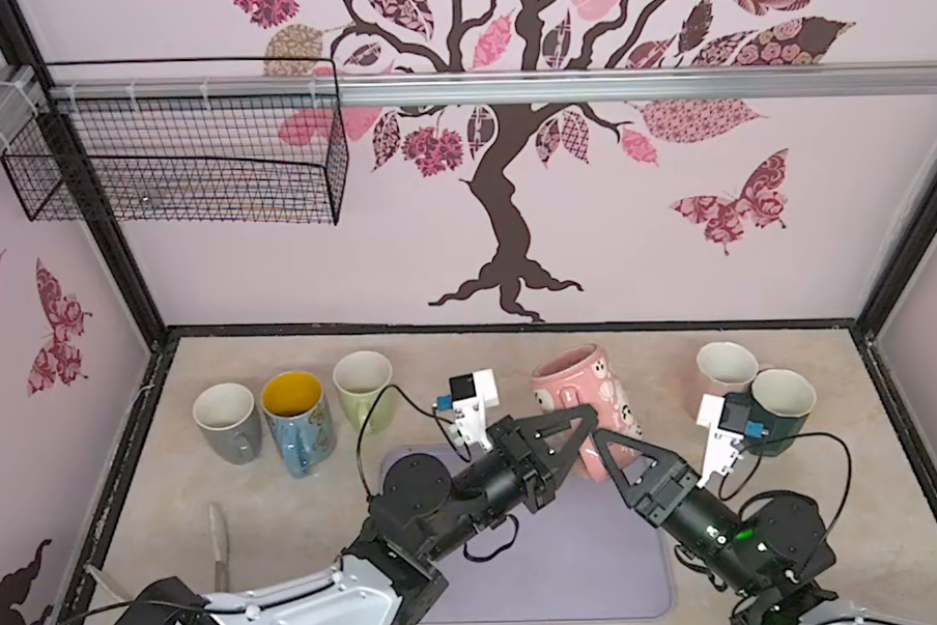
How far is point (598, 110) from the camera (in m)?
1.000
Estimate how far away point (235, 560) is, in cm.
98.6
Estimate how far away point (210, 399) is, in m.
1.030
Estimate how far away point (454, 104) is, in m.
0.991
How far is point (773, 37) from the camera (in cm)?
92.1
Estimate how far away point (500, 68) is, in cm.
94.4
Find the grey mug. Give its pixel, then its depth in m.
(226, 412), 1.028 m
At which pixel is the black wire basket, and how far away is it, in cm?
(200, 142), 96.9 cm
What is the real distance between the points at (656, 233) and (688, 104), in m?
0.217
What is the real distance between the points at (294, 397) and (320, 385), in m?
0.039
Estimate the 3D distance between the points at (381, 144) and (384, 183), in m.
0.061
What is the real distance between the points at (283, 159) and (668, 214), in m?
0.590
